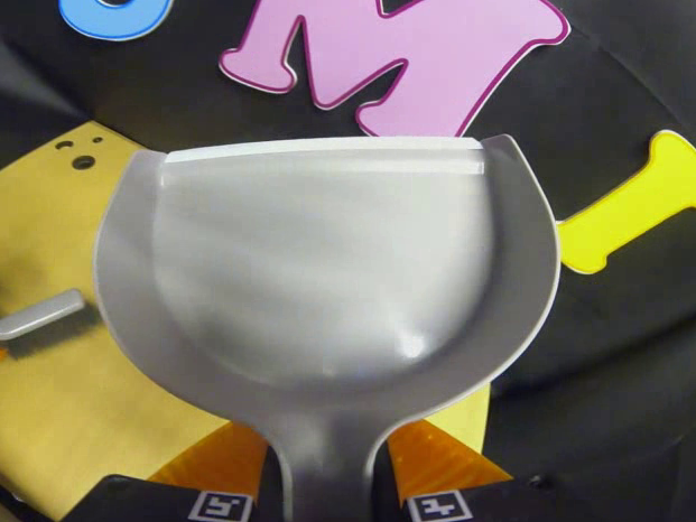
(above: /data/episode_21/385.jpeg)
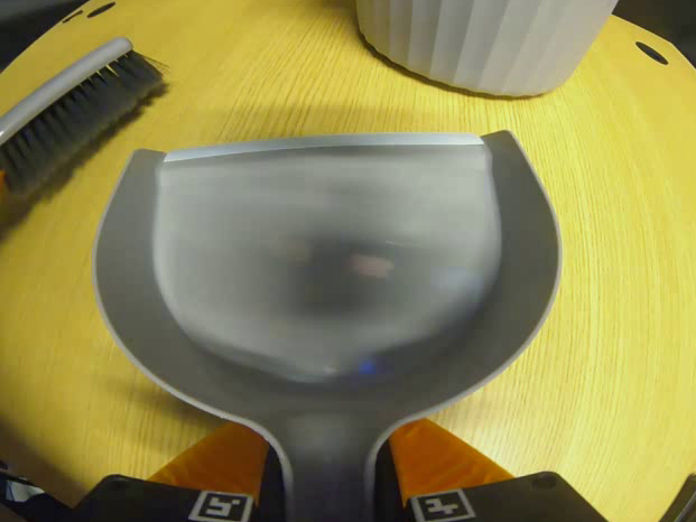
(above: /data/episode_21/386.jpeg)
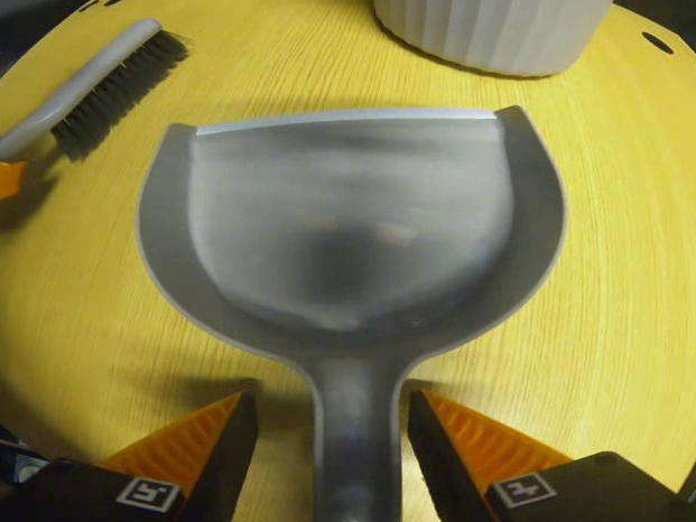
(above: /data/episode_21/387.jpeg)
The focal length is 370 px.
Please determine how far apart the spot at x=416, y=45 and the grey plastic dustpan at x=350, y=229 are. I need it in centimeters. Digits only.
17.6

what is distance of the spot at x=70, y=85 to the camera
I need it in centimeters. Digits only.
17.0

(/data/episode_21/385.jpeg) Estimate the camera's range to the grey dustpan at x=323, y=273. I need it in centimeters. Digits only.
16.6

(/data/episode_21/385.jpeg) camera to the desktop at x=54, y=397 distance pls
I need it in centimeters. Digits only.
30.2

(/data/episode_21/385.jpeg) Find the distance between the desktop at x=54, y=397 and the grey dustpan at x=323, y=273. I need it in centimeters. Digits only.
41.8

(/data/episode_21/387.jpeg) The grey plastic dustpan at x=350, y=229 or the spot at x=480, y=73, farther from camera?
spot at x=480, y=73

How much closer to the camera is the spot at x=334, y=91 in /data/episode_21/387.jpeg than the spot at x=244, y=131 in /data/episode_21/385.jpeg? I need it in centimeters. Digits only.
27.7

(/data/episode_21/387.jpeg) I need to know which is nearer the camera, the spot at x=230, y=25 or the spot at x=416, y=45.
spot at x=416, y=45

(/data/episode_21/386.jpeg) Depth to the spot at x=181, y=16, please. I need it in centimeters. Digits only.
27.3

